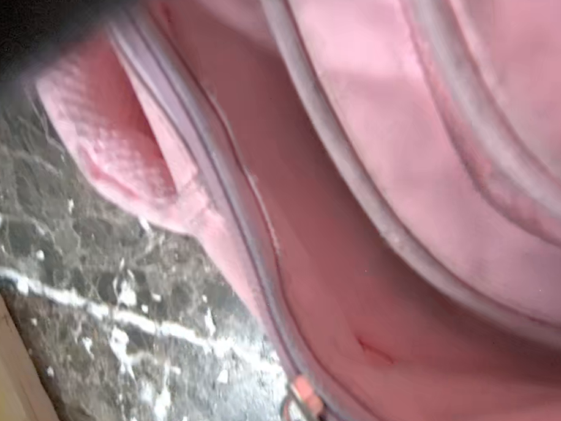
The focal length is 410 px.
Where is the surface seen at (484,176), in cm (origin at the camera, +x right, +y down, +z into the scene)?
(4.0, -0.6, 8.0)

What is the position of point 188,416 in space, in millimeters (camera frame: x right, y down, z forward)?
(-39, 82, 169)

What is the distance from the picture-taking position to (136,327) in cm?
17.9

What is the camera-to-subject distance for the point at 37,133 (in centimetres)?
20.1

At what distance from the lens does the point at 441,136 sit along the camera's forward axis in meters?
0.081

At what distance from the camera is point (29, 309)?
0.679 ft

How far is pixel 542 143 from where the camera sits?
0.243 ft

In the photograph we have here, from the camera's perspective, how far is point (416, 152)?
0.085 metres

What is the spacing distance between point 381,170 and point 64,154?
0.160 meters

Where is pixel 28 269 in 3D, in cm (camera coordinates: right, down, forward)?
(-12.5, 2.8, 20.6)

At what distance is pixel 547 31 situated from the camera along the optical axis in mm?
71

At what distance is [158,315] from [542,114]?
0.152 m

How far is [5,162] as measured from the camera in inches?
8.32

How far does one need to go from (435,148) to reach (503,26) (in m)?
0.022

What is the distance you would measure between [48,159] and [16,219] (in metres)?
0.036

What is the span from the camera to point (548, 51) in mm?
71

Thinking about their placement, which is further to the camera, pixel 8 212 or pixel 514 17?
pixel 8 212

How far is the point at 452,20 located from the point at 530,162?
0.028 m

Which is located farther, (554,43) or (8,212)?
(8,212)
